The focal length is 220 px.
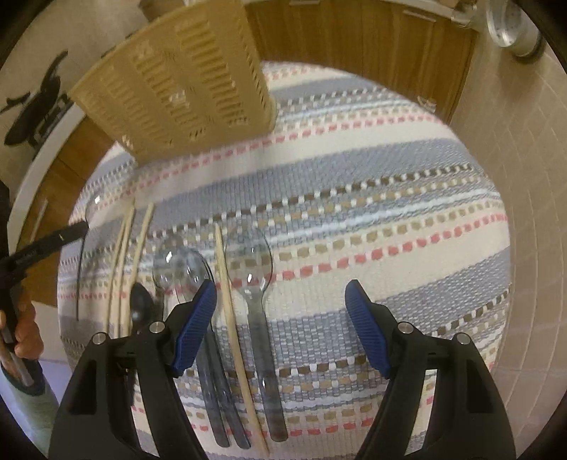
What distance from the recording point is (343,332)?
132 millimetres

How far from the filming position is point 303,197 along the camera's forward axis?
0.563 ft

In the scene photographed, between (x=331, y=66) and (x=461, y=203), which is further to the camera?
(x=331, y=66)

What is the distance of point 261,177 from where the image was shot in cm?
18.6

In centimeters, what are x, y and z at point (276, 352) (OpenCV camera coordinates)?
(-0.4, 8.5, 13.4)

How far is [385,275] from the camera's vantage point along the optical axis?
0.139 metres

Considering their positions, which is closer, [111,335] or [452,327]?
[452,327]

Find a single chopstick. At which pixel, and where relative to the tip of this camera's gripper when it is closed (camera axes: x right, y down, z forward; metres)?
[227,301], offset (-0.042, 0.016, 0.023)

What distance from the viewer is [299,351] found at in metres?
0.132

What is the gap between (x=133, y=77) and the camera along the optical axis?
0.112m

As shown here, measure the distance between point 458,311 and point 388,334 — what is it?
0.345ft

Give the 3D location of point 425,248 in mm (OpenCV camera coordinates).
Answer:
(107, 13, 139)

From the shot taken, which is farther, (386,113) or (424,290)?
(386,113)

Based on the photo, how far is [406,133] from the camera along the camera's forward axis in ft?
0.577

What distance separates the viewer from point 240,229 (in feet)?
0.564

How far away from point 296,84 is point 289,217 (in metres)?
0.183

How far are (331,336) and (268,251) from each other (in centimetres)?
7.6

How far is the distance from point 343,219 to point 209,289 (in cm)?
10.6

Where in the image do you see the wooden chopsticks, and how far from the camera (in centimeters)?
(122, 264), 18.4 centimeters
